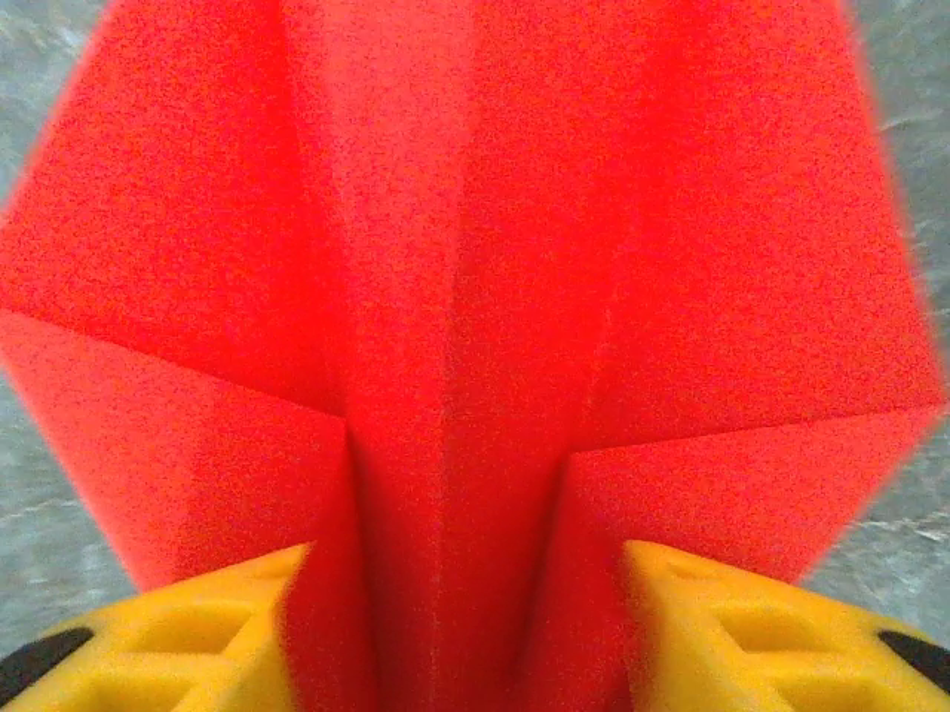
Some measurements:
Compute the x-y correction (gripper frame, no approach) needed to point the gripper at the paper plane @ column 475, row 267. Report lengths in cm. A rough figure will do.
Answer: left: 0 and up: 4
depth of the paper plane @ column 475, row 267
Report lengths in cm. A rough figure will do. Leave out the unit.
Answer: 10
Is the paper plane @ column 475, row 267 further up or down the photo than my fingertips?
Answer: up
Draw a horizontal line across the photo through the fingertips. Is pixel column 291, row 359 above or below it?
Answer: above
